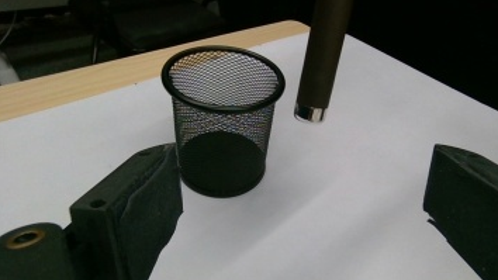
need width of the cup
Report lengths in cm.
Answer:
7.8 cm
Okay, and how long is the cup, in cm?
Answer:
12.7 cm
How far does the cup lie from the point of view of this shot, in cm?
Answer:
27.5 cm
